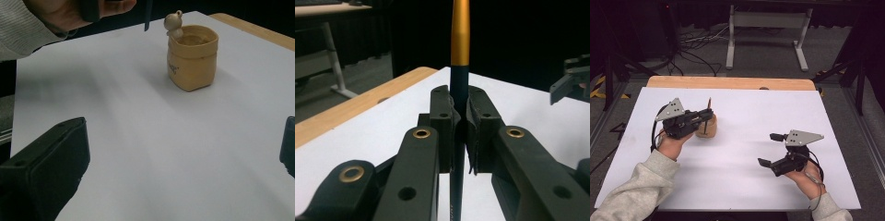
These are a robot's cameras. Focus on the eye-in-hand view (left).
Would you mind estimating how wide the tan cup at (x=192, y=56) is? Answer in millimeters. 72mm
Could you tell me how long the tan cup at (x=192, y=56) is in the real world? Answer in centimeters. 10.3cm
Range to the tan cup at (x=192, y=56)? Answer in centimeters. 27.5cm
